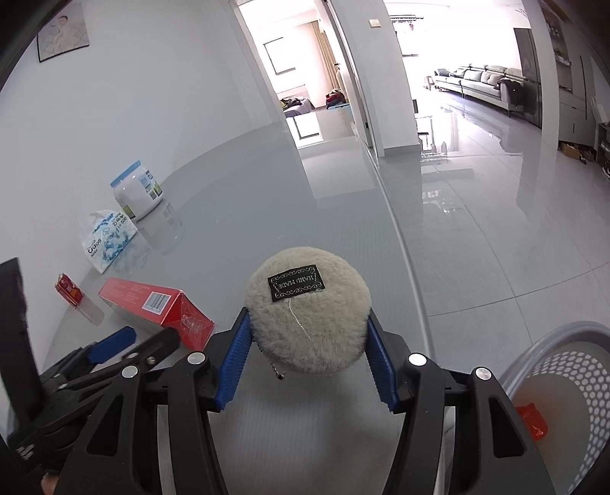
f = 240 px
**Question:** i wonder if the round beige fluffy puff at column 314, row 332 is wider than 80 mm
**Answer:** No

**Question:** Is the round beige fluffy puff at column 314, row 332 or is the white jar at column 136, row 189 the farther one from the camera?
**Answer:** The white jar

